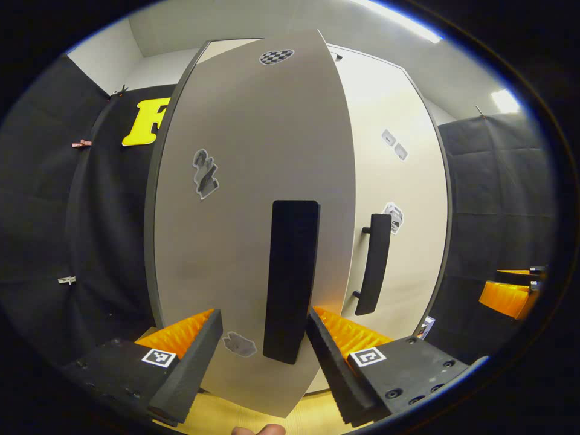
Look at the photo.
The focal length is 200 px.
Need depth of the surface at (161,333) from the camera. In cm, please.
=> The depth is 8.0 cm.
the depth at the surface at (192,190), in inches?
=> The depth is 8.0 in.
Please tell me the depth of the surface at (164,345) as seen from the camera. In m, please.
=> Around 0.068 m.
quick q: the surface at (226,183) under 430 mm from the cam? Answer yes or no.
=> yes
